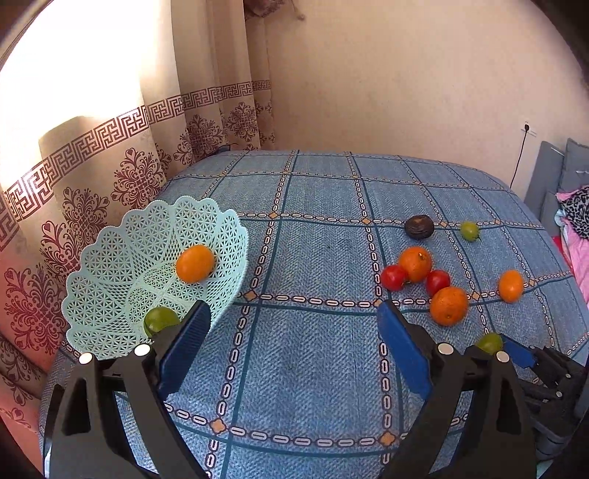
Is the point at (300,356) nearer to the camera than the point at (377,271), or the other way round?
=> Looks like the point at (300,356).
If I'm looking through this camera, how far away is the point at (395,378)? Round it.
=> I'd say 15 centimeters.
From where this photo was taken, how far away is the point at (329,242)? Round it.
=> I'd estimate 27 centimeters.
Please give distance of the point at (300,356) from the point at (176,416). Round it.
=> Just about 12 centimeters.
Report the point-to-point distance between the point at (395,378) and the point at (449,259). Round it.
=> approx 17 centimeters
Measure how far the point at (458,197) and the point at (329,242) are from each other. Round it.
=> 28 centimeters
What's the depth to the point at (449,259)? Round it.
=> 23 centimeters.
